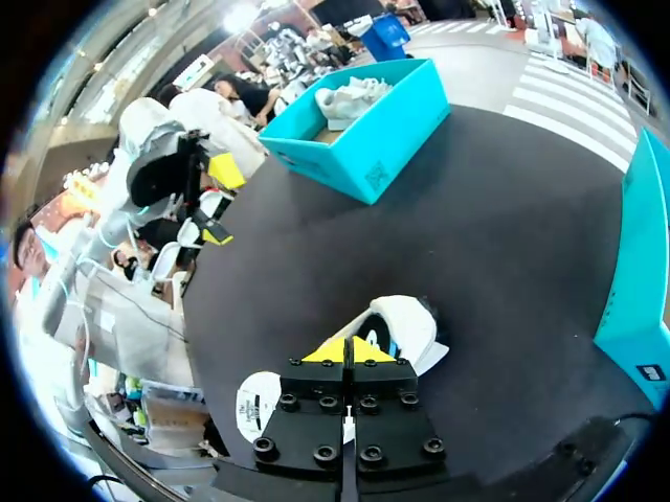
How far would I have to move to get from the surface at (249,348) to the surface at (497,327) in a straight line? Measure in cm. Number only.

43.5

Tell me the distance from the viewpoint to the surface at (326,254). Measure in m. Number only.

0.384

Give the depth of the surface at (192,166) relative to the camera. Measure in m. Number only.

0.208

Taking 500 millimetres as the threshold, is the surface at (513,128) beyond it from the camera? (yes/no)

No

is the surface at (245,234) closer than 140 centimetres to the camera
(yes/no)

Yes

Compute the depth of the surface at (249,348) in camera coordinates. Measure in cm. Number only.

39.2

